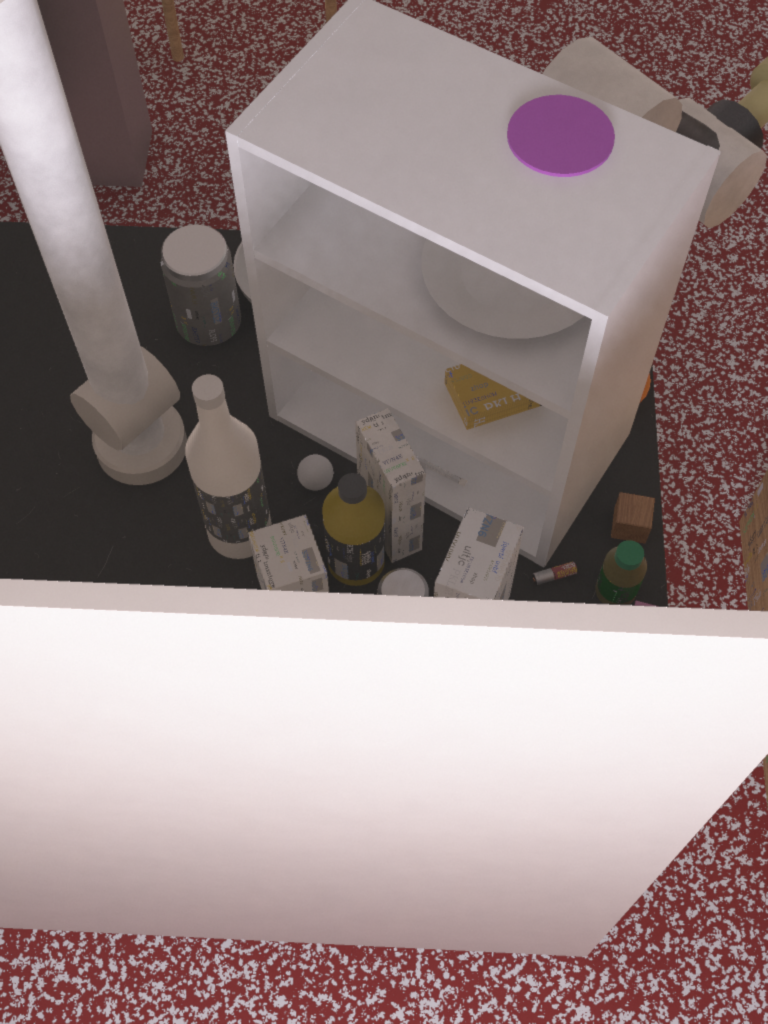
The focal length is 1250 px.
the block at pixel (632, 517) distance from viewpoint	4.7 ft.
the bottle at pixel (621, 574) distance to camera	4.5 ft.
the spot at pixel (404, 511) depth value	4.4 ft.
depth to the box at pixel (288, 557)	4.4 ft.
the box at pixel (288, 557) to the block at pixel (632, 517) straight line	1.3 ft.
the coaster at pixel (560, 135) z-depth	3.7 ft.
